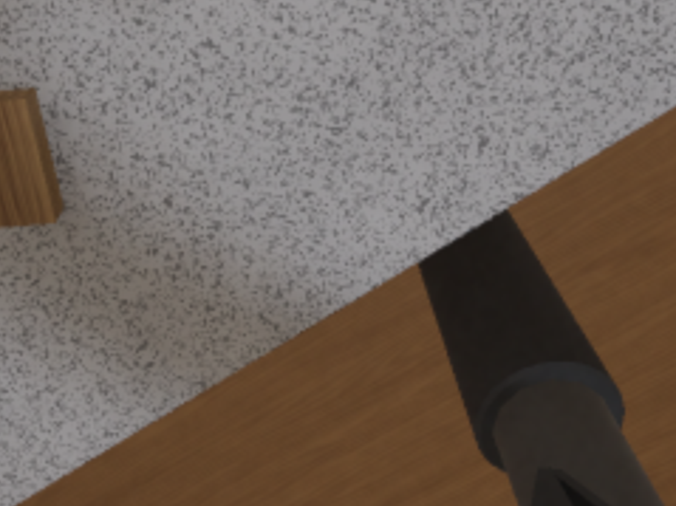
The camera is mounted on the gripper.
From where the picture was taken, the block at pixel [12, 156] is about 15 inches away.
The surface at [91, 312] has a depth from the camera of 18 inches.
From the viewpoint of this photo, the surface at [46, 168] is 16 inches away.
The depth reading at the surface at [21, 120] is 15 inches.
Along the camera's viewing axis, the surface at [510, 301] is 21 inches out.
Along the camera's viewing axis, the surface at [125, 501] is 56 inches out.
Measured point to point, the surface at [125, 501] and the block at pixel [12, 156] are 46 inches apart.
